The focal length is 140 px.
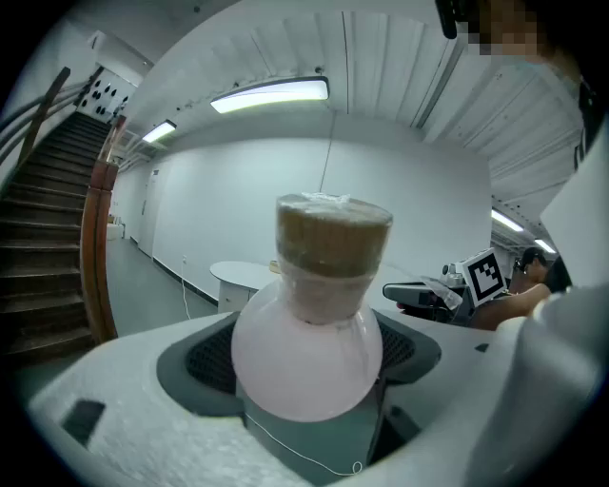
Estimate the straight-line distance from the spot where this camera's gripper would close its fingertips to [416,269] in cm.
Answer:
140.3

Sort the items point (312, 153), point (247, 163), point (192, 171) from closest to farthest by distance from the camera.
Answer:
point (312, 153) < point (247, 163) < point (192, 171)

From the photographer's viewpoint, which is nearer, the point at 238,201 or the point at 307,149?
the point at 307,149

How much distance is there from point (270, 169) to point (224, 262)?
1068mm

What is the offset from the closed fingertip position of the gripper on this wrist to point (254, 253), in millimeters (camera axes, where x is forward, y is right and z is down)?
(1373, -550, 61)

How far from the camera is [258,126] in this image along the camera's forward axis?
148.9 centimetres

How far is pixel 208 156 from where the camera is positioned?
5.545ft

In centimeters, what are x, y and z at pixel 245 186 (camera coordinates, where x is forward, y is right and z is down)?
(151.5, -67.8, -64.2)

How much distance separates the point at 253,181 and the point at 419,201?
1.696 meters

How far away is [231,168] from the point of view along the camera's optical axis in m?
1.572

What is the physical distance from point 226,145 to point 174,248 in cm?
182.0

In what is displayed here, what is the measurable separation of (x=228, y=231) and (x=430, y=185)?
2.181m

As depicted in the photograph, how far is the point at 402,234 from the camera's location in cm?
112.5

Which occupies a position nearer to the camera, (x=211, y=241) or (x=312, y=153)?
(x=312, y=153)

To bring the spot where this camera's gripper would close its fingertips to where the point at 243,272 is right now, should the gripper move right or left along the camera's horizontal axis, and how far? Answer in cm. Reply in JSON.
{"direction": "left", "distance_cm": 50.3}

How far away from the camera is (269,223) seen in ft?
4.720

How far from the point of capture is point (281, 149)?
1.411 meters

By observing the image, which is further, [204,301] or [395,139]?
[204,301]

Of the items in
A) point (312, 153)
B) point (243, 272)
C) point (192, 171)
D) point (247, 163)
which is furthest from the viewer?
point (192, 171)

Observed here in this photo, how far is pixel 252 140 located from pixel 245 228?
3.675 feet

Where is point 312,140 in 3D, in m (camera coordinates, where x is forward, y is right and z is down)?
(1.326, 0.077, -1.084)

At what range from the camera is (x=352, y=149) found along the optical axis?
1.230 meters

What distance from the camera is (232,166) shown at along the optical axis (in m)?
1.570

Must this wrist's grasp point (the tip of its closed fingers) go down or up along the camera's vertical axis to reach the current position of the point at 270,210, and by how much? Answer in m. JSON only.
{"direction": "up", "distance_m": 0.386}

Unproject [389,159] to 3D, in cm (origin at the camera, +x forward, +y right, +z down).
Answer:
(114.3, 80.5, -79.9)

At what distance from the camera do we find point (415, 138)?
1.060 metres

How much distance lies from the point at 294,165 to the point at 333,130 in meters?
0.564
